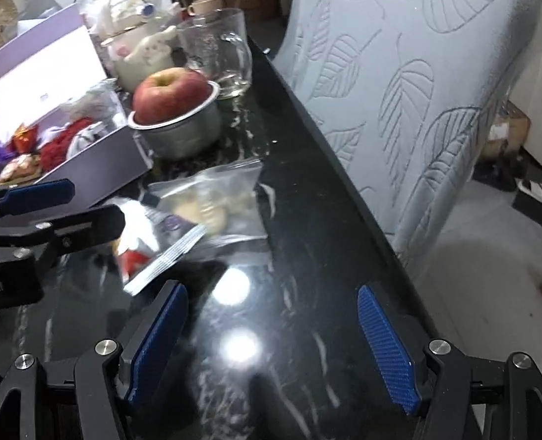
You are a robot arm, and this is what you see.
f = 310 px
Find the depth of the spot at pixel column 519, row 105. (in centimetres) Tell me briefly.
Depth: 104.1 centimeters.

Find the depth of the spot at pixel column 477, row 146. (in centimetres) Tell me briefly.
Depth: 24.6 centimeters.

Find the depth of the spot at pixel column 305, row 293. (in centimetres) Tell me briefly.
Depth: 18.8 centimeters.

